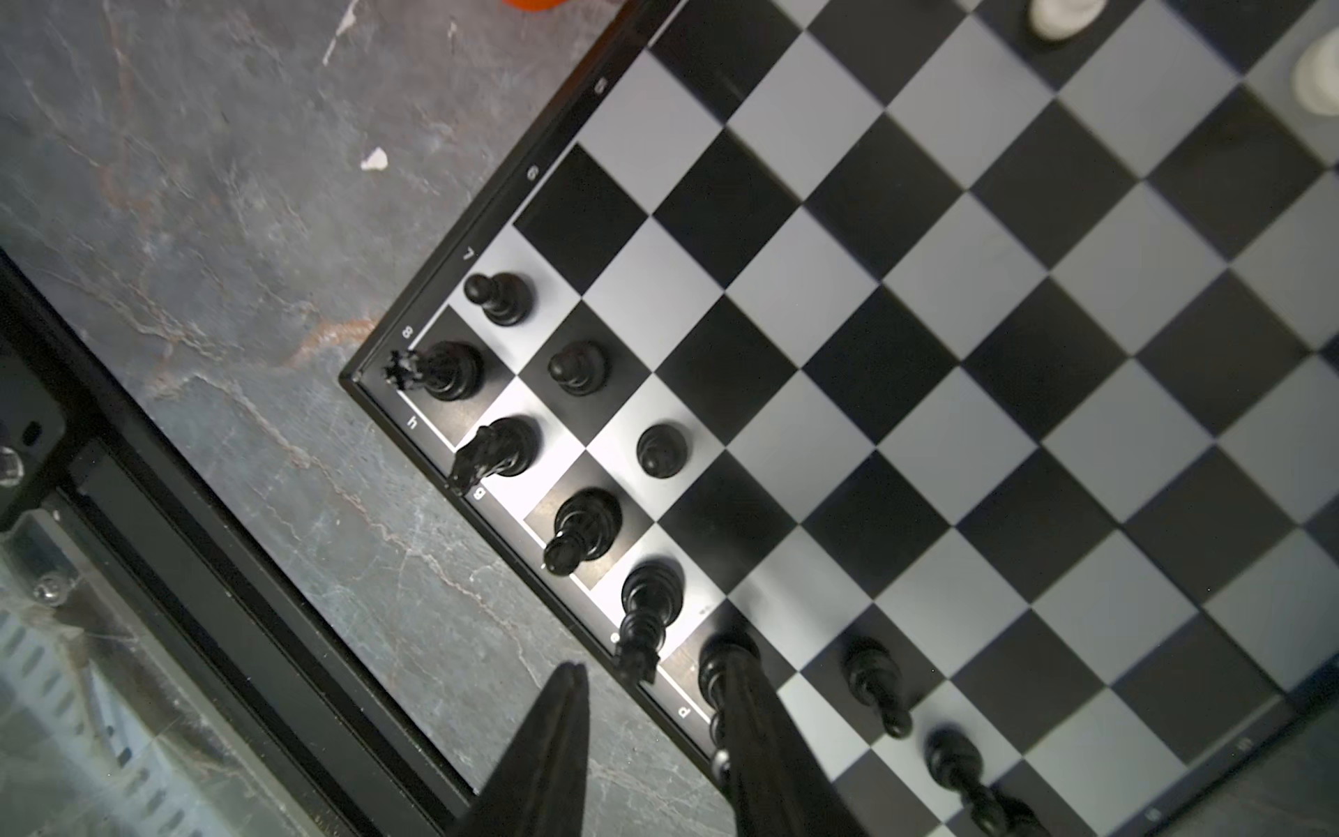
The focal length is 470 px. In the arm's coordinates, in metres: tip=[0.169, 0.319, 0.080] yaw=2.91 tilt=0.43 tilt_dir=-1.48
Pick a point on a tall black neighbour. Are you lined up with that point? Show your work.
Tall black neighbour: at (649, 609)
Where the gripper would land: (670, 588)
Gap right in the picture ≈ -0.006 m
Gap up in the picture ≈ -0.001 m
Picture right, in the arm's axes = (cos(yaw), sin(yaw)) = (cos(2.91), sin(2.91)) = (-0.973, 0.230)
Picture up, in the arm's axes = (-sin(yaw), cos(yaw)) = (-0.230, -0.973)
Move = gap right · picture right + gap up · picture up = -0.006 · (-0.973, 0.230) + (-0.001) · (-0.230, -0.973) = (0.006, 0.000) m
Target = tip + move = (0.169, 0.319) + (0.006, 0.000) = (0.175, 0.319) m
Distance to move = √(0.006² + 0.000²) = 0.006 m
Lined up (within 0.02 m)? 0.006 < 0.02, so yes
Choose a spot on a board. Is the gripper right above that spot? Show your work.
Board: at (942, 363)
Where the gripper would land: (670, 588)
Gap right in the picture ≈ 0.078 m
Gap up in the picture ≈ 0.062 m
Picture right, in the arm's axes = (cos(yaw), sin(yaw)) = (cos(2.91), sin(2.91)) = (-0.973, 0.230)
Picture up, in the arm's axes = (-sin(yaw), cos(yaw)) = (-0.230, -0.973)
Move = gap right · picture right + gap up · picture up = 0.078 · (-0.973, 0.230) + 0.062 · (-0.230, -0.973) = (-0.090, -0.042) m
Target = tip + move = (0.169, 0.319) + (-0.090, -0.042) = (0.079, 0.277) m
Distance to move = √((-0.090)² + (-0.042)²) = 0.099 m
Lined up (within 0.02 m)? 0.099 ≥ 0.02, so no
